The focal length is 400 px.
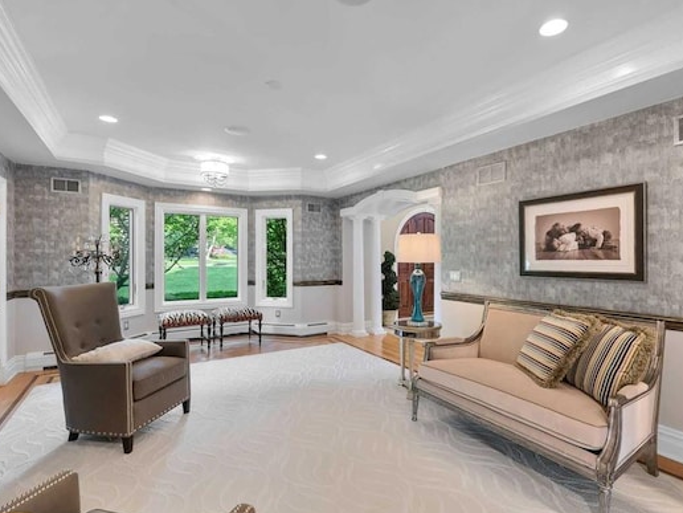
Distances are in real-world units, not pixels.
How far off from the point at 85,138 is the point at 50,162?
20.8 inches

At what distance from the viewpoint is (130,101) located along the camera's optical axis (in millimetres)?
3641

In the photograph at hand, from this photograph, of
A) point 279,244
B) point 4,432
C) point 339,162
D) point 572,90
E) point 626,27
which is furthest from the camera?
point 279,244

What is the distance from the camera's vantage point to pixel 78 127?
4.43m

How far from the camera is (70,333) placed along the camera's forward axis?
3105 millimetres

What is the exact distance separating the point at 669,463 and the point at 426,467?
5.36 ft

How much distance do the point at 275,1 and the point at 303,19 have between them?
198 millimetres

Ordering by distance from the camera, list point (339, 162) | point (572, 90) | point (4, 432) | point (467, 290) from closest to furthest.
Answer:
point (572, 90) < point (4, 432) < point (467, 290) < point (339, 162)

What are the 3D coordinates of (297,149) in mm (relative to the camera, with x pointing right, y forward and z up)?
(-562, 5172, 1392)

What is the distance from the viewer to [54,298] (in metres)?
3.06

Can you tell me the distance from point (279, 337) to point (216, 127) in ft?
12.2

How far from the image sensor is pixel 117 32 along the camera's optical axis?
2536mm

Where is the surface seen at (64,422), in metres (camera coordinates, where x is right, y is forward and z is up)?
(-2.28, 3.44, -1.37)

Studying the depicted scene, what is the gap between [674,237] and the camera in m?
2.62

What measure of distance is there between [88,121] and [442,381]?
4264 mm

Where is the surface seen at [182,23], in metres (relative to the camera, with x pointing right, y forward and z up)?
(-0.94, 2.41, 1.39)

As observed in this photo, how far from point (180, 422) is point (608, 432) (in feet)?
10.1

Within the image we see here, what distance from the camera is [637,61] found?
7.85ft

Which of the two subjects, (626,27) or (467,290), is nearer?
(626,27)

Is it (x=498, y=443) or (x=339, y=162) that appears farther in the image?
(x=339, y=162)

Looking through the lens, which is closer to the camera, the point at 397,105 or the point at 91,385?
the point at 91,385

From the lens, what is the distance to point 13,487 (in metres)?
2.52

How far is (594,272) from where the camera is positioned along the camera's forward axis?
10.1 feet
